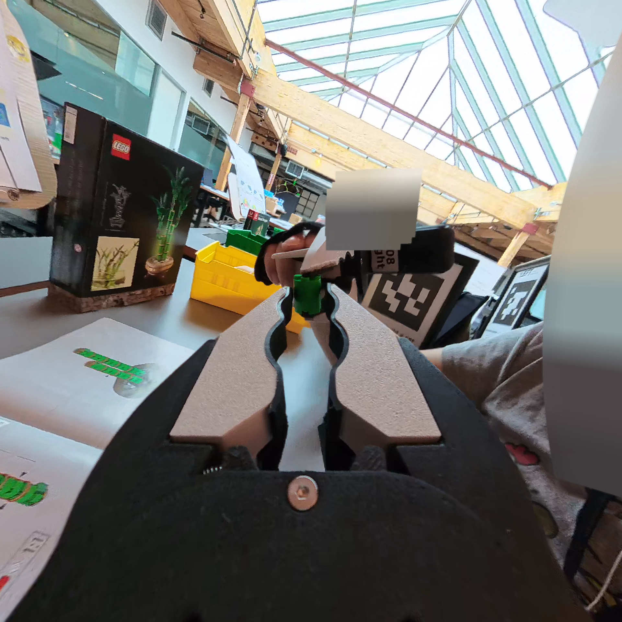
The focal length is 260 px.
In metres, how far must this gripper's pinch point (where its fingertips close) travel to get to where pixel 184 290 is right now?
0.53

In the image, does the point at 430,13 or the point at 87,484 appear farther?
the point at 430,13

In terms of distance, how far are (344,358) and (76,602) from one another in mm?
71

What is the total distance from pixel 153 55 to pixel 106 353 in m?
6.64

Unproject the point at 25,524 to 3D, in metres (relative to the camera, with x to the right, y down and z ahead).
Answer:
(-0.186, 0.138, 0.170)

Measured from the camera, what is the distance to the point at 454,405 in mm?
71

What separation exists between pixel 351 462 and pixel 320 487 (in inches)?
11.49

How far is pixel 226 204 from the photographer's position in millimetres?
4893

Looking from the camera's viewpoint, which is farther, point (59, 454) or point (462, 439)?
point (59, 454)

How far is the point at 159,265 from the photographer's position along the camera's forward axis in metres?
0.48

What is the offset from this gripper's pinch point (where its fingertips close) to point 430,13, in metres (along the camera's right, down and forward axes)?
(2.106, -5.226, 4.438)

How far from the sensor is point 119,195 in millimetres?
359

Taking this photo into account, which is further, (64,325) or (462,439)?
(64,325)

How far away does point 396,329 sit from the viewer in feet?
2.39

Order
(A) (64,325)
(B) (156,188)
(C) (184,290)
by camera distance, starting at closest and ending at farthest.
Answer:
(A) (64,325) → (B) (156,188) → (C) (184,290)

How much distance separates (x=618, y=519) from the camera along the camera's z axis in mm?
214

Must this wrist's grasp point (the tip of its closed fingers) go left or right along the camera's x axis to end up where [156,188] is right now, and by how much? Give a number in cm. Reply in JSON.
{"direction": "left", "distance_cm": 24.0}

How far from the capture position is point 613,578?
200 millimetres

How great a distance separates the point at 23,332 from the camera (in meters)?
0.31

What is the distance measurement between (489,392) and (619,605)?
0.685ft

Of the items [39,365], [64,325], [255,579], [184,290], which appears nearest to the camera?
[255,579]

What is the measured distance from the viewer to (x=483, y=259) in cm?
366.6

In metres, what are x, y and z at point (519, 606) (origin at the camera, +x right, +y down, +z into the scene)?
(0.030, 0.043, 0.038)

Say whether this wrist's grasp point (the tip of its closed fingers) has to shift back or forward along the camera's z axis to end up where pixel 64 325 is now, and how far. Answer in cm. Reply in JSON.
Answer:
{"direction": "forward", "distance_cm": 19.7}

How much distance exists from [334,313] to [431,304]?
64.0 centimetres

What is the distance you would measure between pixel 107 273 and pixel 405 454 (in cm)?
47.6

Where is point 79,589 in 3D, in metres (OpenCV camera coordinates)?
(-0.035, 0.042, 0.040)
